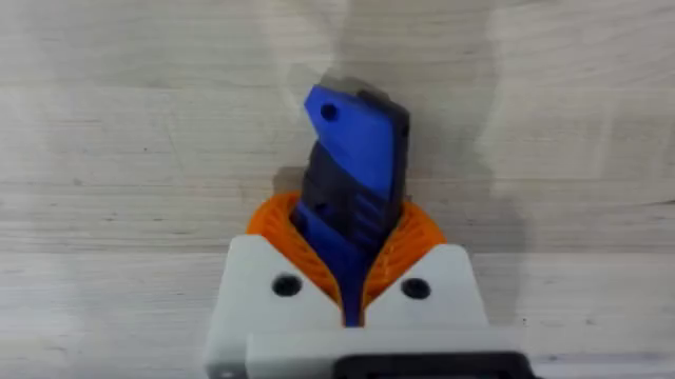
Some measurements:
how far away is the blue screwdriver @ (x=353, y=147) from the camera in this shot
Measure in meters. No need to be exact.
0.18m
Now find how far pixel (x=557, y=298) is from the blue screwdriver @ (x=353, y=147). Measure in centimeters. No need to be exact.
17cm
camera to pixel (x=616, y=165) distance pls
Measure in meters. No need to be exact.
0.20m
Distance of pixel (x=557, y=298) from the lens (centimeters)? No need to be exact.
24cm
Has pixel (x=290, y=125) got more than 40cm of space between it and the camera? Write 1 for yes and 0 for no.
0
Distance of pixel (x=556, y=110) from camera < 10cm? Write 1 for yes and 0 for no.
0
